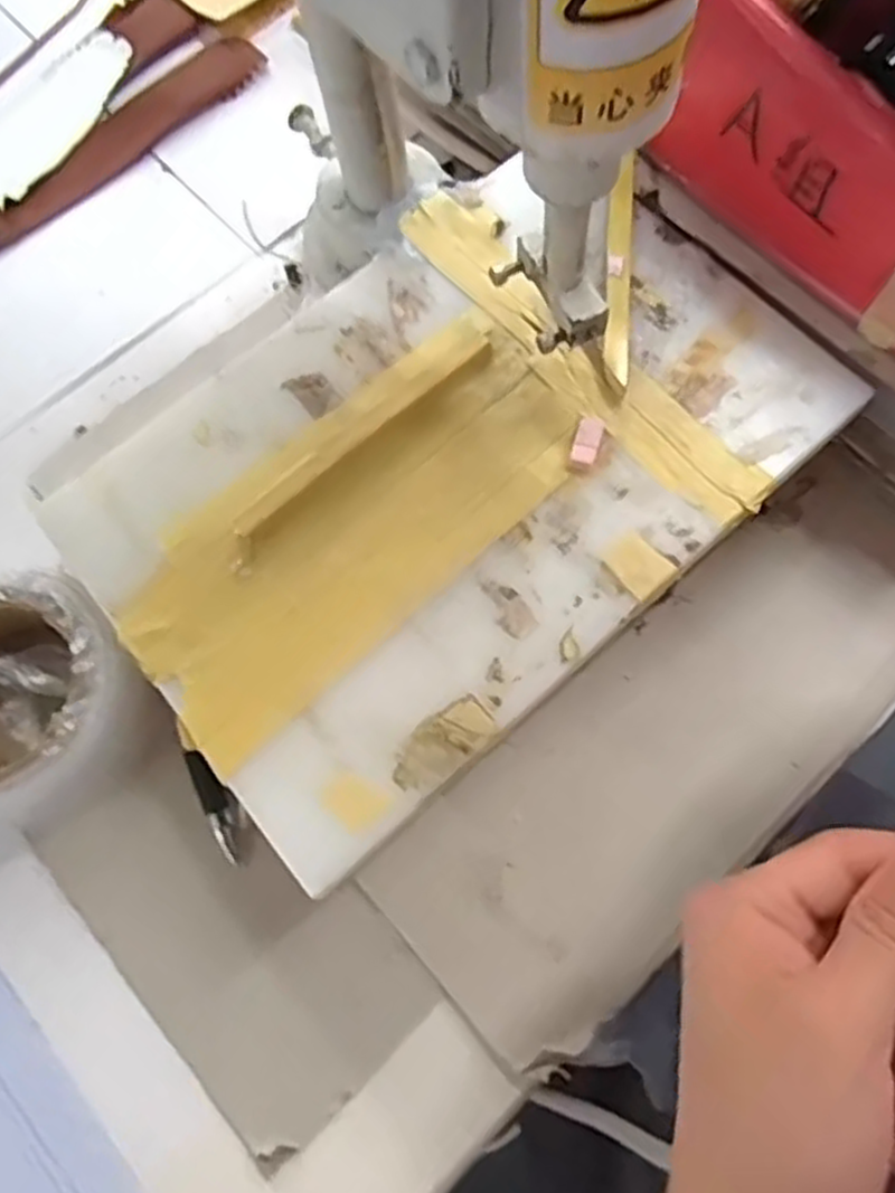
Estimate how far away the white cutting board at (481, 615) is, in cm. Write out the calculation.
Opposite edges: (238, 805), (788, 320)
Physical span: about 30.7 cm
Span in pixels = sqrt((788 - 238)^2 + (805 - 320)^2) = 733 px
Focal length: about 860 px
Depth = focal length * physical span / span in pixels = 860 * 30.7 / 733 = 36.0 cm
